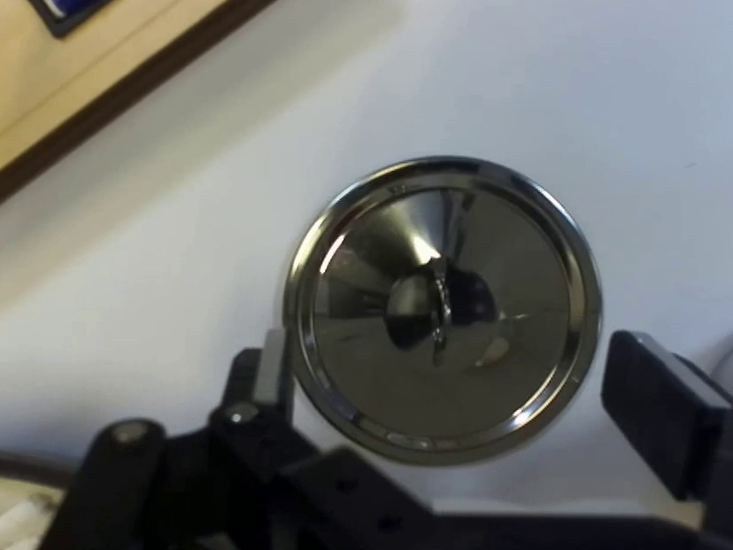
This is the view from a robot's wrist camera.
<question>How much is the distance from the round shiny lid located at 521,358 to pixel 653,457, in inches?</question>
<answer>2.3 inches</answer>
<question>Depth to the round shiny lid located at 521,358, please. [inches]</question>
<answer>7.9 inches</answer>
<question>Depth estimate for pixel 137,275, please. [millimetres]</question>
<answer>206 millimetres</answer>
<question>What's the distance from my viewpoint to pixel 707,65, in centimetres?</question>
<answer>20.2 centimetres</answer>
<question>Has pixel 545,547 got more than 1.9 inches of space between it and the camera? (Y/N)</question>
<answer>Y</answer>
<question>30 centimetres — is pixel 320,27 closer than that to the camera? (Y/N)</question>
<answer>Y</answer>
